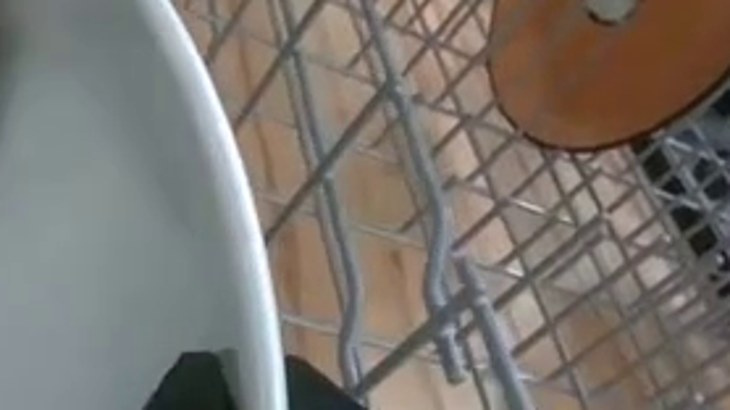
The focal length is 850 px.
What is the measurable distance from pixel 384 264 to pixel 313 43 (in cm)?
19.2

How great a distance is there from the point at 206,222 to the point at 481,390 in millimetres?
344

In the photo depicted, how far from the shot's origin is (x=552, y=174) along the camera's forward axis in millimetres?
587

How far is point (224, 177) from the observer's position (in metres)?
0.094

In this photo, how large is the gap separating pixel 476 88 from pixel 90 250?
0.563 metres

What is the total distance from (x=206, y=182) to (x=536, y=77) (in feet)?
1.653

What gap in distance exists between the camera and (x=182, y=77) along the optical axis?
99mm

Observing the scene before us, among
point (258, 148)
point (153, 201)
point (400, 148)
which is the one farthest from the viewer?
point (400, 148)

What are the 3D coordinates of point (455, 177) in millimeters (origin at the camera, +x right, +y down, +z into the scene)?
(53, -17, 553)

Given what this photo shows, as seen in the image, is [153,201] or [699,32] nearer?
[153,201]

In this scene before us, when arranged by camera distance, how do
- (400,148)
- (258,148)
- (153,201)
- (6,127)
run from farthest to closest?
(400,148) > (258,148) > (6,127) > (153,201)

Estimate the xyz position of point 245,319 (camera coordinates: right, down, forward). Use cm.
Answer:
(-1.3, 1.2, 8.9)

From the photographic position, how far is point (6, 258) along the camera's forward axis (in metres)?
0.130

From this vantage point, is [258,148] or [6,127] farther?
[258,148]

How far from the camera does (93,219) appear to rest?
0.120m

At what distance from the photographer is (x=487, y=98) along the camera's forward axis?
65.8cm

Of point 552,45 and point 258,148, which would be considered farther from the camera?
point 552,45

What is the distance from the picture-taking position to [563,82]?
22.02 inches

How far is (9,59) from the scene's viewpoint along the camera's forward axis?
0.130 metres

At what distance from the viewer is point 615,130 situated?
0.512 metres

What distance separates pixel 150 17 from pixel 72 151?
1.15 inches

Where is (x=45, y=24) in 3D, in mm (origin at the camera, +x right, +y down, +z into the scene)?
(-48, -28, 125)

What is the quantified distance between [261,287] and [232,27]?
0.455 m
